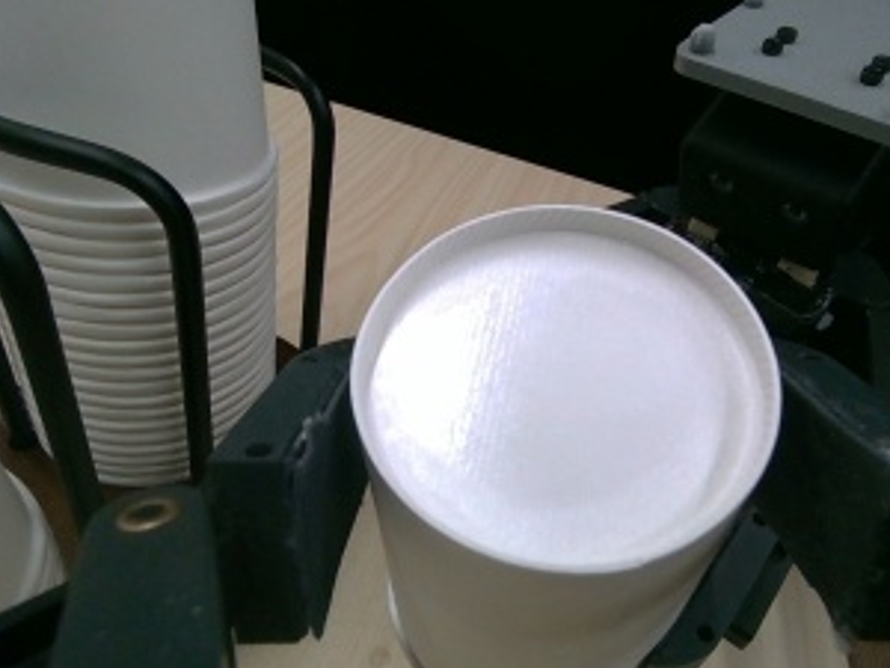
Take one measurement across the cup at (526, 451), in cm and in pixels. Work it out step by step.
Real size ≈ 4.6 cm
Edge pixels: (366, 451), (769, 451)
Size in pixels = 769 - 366 = 403 px
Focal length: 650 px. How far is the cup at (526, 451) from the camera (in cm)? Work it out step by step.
Distance = focal length · real size / size in pixels = 650 · 4.6 / 403 = 7.4 cm
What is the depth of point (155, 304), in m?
0.163
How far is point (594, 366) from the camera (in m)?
0.079
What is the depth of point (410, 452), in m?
0.076
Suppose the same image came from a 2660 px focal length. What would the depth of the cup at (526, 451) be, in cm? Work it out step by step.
Distance = focal length · real size / size in pixels = 2660 · 4.6 / 403 = 30.4 cm
